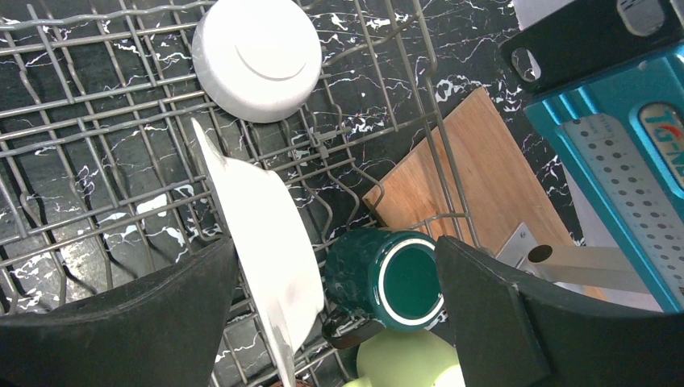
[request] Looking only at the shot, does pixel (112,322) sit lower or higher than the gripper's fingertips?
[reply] In the shot, pixel (112,322) appears lower than the gripper's fingertips.
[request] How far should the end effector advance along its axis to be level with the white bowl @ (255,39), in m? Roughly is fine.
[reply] Approximately 0.18 m.
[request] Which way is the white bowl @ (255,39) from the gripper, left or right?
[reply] I'd say left.
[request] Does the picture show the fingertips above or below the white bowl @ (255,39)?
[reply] In the picture, the fingertips are below the white bowl @ (255,39).
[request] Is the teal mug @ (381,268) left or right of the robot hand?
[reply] Right!
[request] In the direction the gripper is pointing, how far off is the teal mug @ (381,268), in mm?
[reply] 49 mm.
